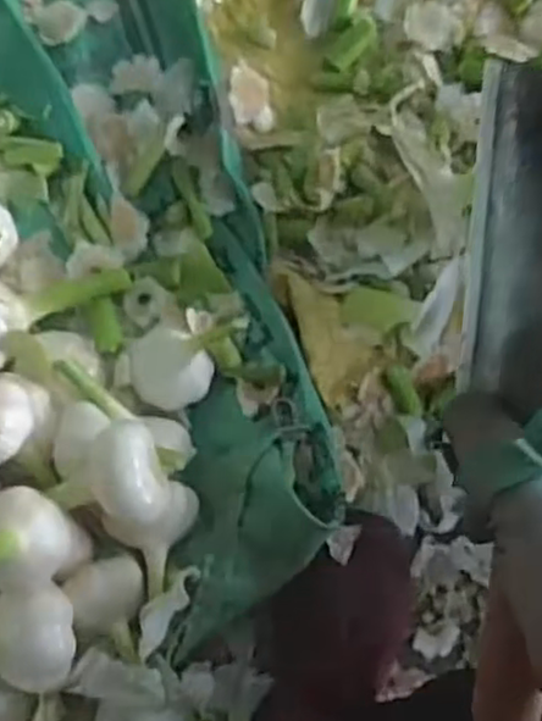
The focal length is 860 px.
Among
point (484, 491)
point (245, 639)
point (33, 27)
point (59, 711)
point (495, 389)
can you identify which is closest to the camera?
point (484, 491)

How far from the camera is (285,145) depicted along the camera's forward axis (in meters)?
0.609

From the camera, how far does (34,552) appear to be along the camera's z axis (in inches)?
18.32

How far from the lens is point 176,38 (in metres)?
0.608

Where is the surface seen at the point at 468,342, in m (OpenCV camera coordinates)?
(0.071, -0.006, 0.309)

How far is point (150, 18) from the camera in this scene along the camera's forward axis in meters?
0.615

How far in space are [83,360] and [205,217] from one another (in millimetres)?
126

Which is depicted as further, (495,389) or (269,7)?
(269,7)

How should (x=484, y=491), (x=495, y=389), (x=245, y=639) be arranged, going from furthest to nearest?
(x=245, y=639), (x=495, y=389), (x=484, y=491)

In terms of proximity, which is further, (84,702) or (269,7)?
(269,7)

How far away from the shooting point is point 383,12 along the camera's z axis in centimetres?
64.3

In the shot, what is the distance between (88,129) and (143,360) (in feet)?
0.549

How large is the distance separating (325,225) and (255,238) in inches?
1.96

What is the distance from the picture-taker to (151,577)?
0.510 metres

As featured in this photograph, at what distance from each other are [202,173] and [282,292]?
9.8 centimetres

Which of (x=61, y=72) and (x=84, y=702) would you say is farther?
(x=61, y=72)

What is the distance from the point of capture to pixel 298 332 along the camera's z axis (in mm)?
567

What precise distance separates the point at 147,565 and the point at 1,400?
0.129 m

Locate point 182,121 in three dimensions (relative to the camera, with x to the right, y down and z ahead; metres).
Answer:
(-0.058, -0.156, 0.591)

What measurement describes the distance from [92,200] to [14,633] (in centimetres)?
28.4

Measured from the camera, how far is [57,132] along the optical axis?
590mm

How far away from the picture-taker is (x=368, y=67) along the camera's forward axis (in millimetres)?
631

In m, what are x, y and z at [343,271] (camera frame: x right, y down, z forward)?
(0.049, -0.058, 0.580)
